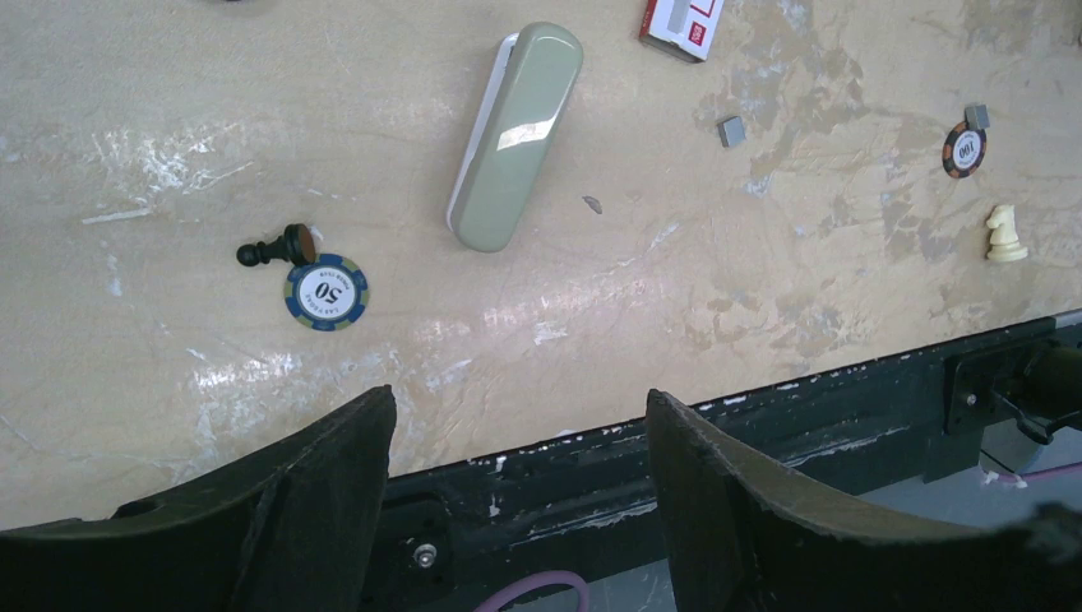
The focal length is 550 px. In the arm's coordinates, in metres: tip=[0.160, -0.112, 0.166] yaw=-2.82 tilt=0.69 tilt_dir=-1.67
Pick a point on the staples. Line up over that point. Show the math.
Staples: at (730, 128)
Spot straight below the gripper: (438, 292)
Error right in the image ≈ 0.173 m
Error up in the image ≈ 0.091 m
Image right, in the arm's axes = (cos(yaw), sin(yaw)) = (cos(-2.82), sin(-2.82)) = (-0.949, -0.316)
Image up, in the arm's axes = (-sin(yaw), cos(yaw)) = (0.316, -0.949)
Move = error right · image right + error up · image up = 0.173 · (-0.949, -0.316) + 0.091 · (0.316, -0.949) = (-0.135, -0.141) m
New position = tip + move = (0.160, -0.112) + (-0.135, -0.141) = (0.025, -0.253) m
Distance to move = √((-0.135)² + (-0.141)²) = 0.195 m
Lined up before moving (within 0.02 m)? 0.195 ≥ 0.02, so no
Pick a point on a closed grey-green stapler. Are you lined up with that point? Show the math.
Closed grey-green stapler: at (514, 134)
Spot straight below the gripper: (438, 292)
Error right in the image ≈ 0.028 m
Error up in the image ≈ 0.078 m
Image right, in the arm's axes = (cos(yaw), sin(yaw)) = (cos(-2.82), sin(-2.82)) = (-0.949, -0.316)
Image up, in the arm's axes = (-sin(yaw), cos(yaw)) = (0.316, -0.949)
Move = error right · image right + error up · image up = 0.028 · (-0.949, -0.316) + 0.078 · (0.316, -0.949) = (-0.002, -0.083) m
New position = tip + move = (0.160, -0.112) + (-0.002, -0.083) = (0.158, -0.195) m
Distance to move = √((-0.002)² + (-0.083)²) = 0.083 m
Lined up (within 0.02 m)? 0.083 ≥ 0.02, so no
